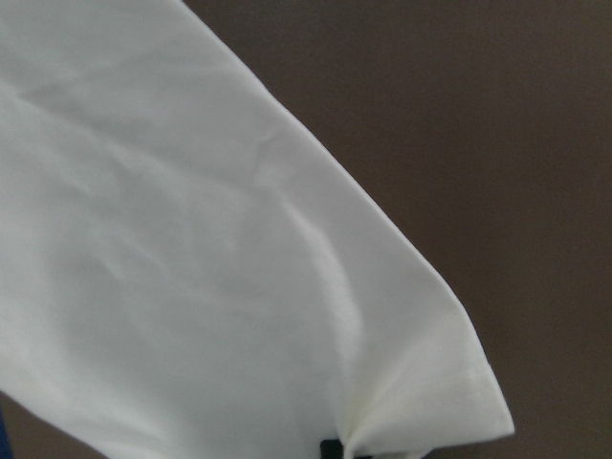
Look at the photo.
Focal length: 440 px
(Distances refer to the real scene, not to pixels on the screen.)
The direct distance between the spot at <468, 277> and the spot at <419, 214> works out to 29 mm.
Measured point to point, the spot at <379, 244> and the spot at <515, 258> are 50 mm apart.
The direct distance between the spot at <119, 132> and the spot at <352, 140> works out to 80 mm.
From where the picture was taken, the spot at <352, 140> is about 153 mm away.
The distance between the lens and the spot at <419, 214> is 157 mm.
The camera is separated from the spot at <179, 71> by 150 mm.
From where the picture was taken, the spot at <468, 277> is about 160 mm away.
